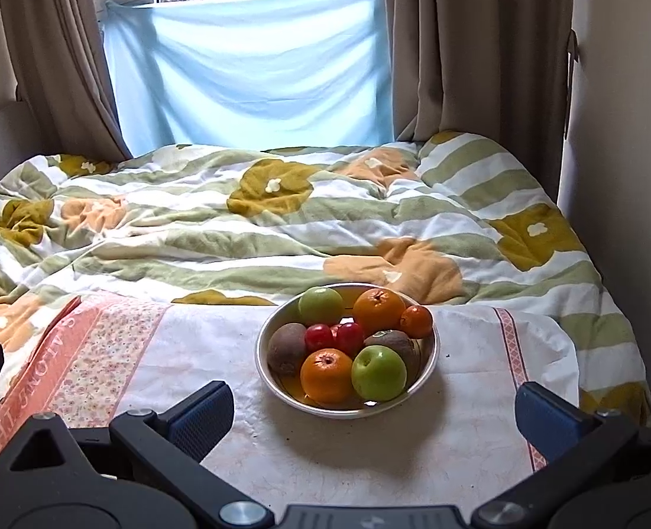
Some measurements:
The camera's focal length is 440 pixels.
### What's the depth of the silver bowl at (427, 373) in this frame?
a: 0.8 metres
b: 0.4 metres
b

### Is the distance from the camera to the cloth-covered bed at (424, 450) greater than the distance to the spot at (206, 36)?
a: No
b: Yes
a

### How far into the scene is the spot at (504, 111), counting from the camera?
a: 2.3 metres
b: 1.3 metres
b

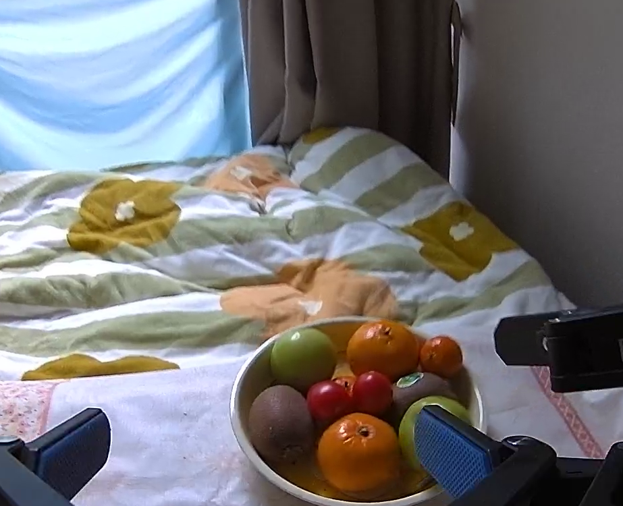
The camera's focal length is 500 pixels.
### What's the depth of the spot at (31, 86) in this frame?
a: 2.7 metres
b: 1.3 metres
b

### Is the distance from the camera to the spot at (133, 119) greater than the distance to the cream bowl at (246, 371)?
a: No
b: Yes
b

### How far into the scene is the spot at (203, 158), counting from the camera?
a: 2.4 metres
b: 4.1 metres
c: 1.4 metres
c

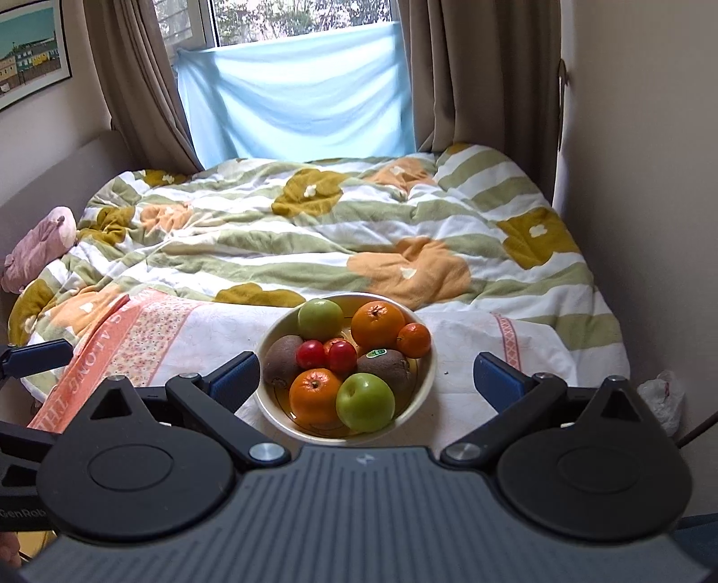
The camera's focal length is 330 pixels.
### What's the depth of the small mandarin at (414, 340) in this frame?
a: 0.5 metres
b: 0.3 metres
b

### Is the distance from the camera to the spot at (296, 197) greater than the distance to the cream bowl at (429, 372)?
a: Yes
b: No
a

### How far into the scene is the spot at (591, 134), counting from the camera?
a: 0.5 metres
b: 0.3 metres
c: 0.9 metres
c

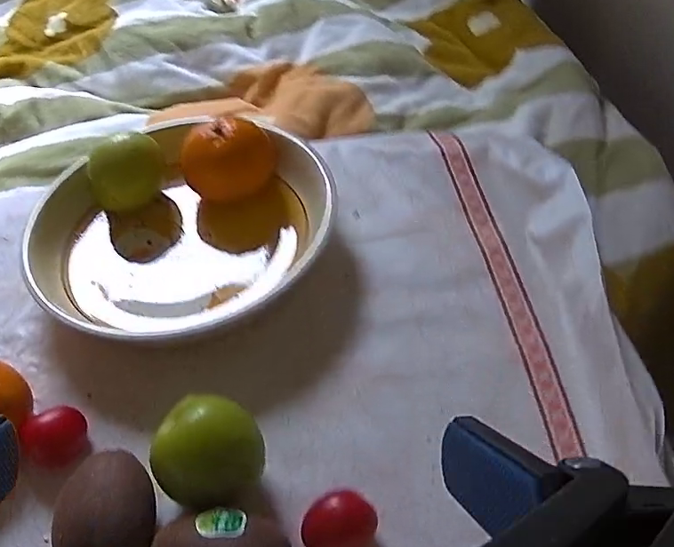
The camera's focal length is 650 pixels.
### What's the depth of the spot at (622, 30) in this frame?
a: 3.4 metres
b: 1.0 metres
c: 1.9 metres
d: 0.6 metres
b

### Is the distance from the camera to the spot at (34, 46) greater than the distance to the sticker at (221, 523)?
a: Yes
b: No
a

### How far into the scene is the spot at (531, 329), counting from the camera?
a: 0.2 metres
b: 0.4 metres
b

